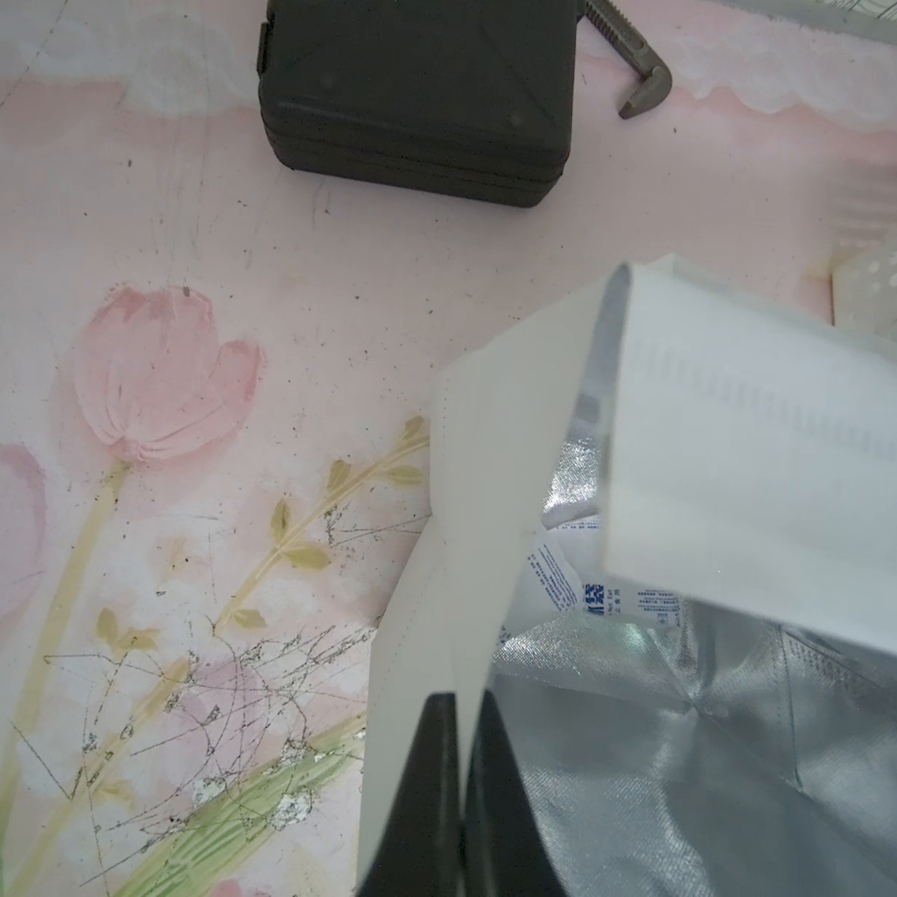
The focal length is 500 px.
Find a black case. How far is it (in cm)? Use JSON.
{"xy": [418, 95], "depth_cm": 29.3}
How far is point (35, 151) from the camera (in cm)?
31.7
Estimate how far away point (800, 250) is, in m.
0.402
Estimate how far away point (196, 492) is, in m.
0.317
